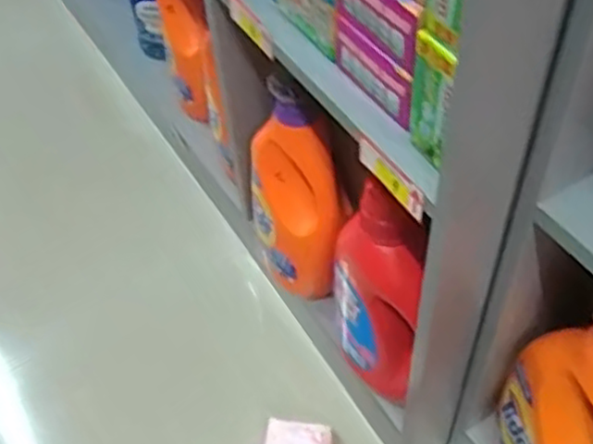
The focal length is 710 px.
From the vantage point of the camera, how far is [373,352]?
2.738 ft

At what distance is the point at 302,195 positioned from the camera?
877mm

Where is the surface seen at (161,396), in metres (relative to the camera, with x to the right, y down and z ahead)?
(-0.233, 0.301, 1.230)

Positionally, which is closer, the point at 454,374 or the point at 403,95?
the point at 403,95

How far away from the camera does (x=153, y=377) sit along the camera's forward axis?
1251 millimetres

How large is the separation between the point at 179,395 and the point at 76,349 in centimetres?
19.6

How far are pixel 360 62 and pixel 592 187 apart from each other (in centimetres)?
22.0

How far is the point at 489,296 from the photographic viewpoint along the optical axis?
2.166ft

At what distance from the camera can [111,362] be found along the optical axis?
1.243 m

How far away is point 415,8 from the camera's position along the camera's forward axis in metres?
0.523

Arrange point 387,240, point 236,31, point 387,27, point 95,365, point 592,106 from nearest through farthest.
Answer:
point 592,106 → point 387,27 → point 387,240 → point 236,31 → point 95,365

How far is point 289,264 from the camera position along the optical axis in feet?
3.109

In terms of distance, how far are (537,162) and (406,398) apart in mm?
392

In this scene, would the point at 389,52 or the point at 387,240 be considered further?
the point at 387,240

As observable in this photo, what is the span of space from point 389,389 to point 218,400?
0.461m

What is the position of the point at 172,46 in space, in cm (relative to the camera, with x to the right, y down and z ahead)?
(-20.4, -28.9, 119.3)

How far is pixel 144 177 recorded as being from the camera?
159.6 cm

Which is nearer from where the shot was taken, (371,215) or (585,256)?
(585,256)

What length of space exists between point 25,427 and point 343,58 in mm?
753

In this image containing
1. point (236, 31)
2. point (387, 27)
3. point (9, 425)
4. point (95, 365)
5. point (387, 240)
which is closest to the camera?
point (387, 27)

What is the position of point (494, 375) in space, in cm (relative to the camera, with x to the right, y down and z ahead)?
(21.8, 16.8, 77.1)

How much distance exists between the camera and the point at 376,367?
84.6 cm

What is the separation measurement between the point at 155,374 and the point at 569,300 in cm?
79.6
